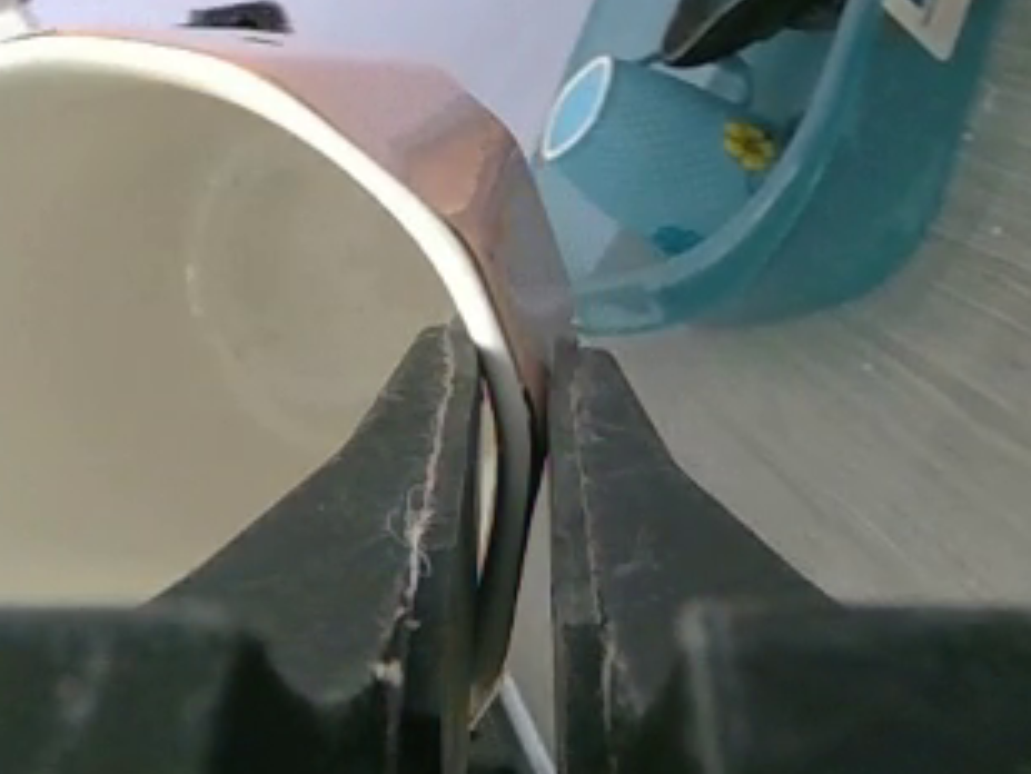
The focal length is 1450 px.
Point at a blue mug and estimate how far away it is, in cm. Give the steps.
Position in the image: (658, 148)
Edges: (608, 214), (697, 80)
Size in the image = √((697 − 608)² + (214 − 80)²) = 161 px
True size ≈ 7.2 cm
Depth = focal length × true size / size in the image = 1450 × 7.2 / 161 = 64.8 cm
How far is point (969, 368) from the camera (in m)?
0.516
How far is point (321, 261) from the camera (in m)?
0.200
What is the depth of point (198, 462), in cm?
19.0
